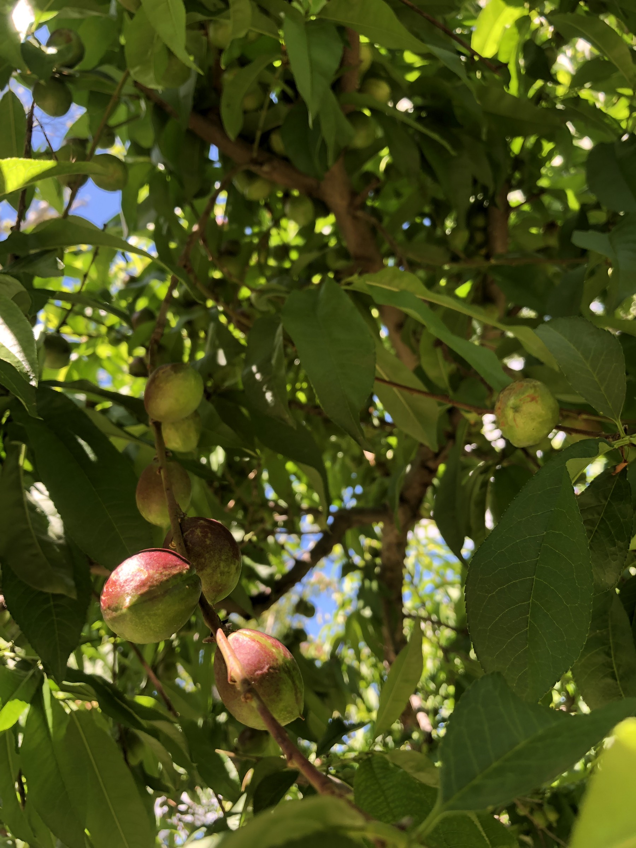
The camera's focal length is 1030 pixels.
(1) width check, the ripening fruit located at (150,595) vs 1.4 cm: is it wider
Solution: yep
